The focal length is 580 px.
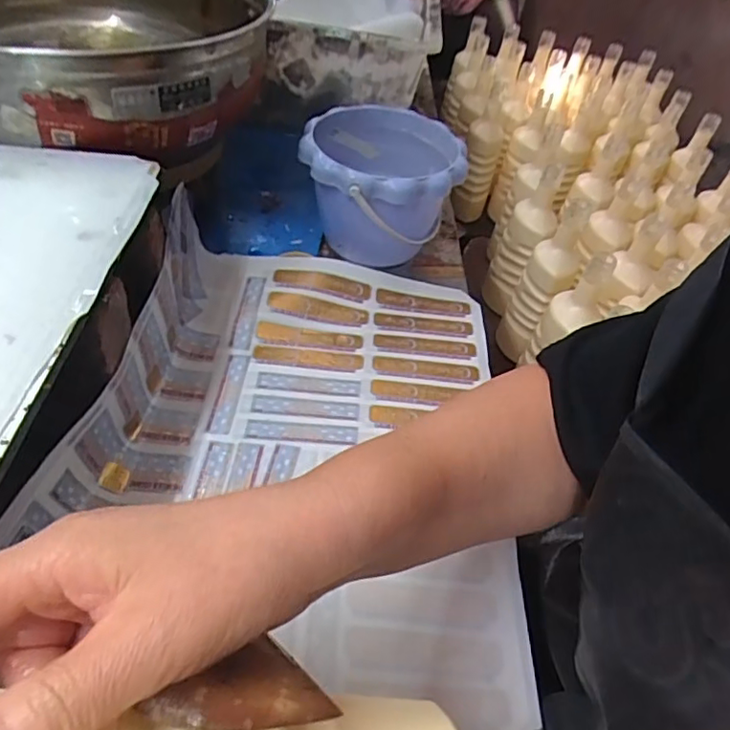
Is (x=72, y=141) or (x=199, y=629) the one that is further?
(x=72, y=141)

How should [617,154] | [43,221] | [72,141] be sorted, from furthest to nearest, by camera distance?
[617,154] > [72,141] > [43,221]

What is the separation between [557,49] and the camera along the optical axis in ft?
4.443

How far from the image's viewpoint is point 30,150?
42.0 centimetres

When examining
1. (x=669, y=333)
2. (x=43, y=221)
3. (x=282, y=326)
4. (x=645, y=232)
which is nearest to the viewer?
(x=669, y=333)

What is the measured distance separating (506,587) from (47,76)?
0.450 m

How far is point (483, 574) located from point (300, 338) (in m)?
0.249

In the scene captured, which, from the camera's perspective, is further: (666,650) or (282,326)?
(282,326)

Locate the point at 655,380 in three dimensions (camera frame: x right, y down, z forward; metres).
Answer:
(0.123, 0.007, 0.244)

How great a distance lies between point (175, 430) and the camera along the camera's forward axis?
0.430m

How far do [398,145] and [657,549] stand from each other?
18.61 inches

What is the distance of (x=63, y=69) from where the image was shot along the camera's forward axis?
388 mm

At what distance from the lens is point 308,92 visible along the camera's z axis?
2.380ft

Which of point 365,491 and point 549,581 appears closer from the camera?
point 365,491

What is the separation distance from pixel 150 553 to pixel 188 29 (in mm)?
596

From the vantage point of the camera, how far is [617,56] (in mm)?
1371

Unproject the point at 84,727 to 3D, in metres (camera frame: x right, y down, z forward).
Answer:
(-0.076, 0.099, 0.158)

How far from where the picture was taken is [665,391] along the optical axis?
0.239 m

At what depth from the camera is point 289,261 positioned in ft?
1.810

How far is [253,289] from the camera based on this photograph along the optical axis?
1.741 feet

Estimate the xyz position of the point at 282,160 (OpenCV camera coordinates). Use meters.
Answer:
(-0.099, -0.246, 0.703)

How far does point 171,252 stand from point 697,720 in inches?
17.16

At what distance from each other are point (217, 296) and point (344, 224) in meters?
0.138
